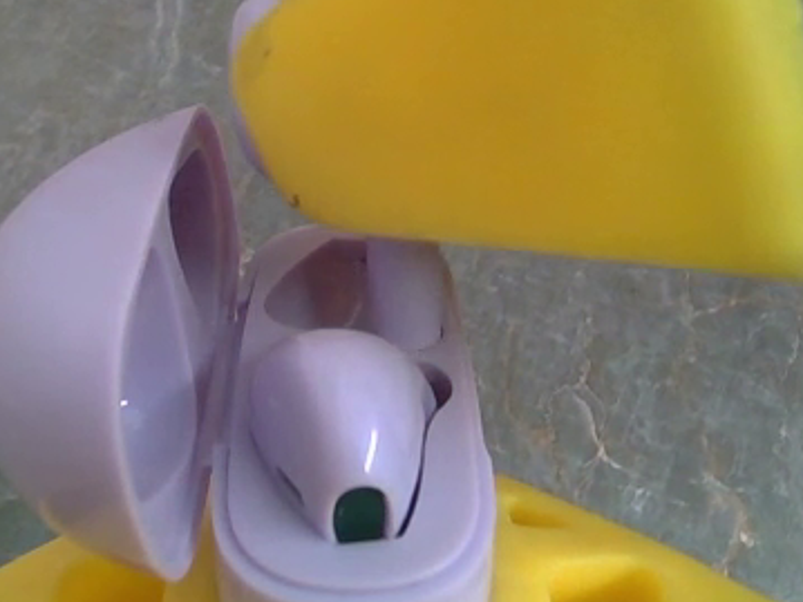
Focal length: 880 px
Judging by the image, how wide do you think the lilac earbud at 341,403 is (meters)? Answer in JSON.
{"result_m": 0.012}
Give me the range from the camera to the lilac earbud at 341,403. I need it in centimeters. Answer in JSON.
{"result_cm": 5.7}
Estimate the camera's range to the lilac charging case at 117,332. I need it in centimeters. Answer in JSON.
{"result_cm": 5.3}
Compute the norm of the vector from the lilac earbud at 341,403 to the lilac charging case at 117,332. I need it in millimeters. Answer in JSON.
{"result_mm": 15}
